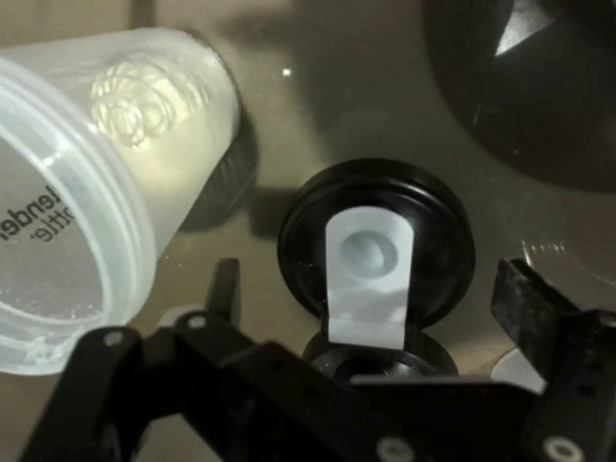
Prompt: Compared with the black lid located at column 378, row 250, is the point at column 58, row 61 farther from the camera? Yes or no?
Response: No

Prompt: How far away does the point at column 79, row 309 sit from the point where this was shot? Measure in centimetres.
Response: 14.6 cm

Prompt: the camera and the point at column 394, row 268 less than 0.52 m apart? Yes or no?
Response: Yes

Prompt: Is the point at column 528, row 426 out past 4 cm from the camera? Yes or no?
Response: Yes

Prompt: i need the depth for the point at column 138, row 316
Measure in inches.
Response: 12.3 in

